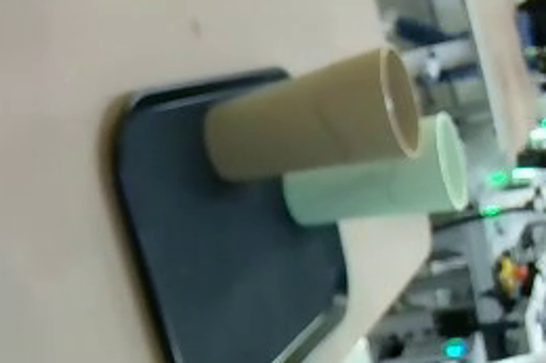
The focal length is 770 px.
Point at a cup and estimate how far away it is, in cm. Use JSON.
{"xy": [351, 112], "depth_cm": 53.2}
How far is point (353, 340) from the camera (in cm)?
82.4
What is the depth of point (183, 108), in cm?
59.0
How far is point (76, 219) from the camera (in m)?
0.470
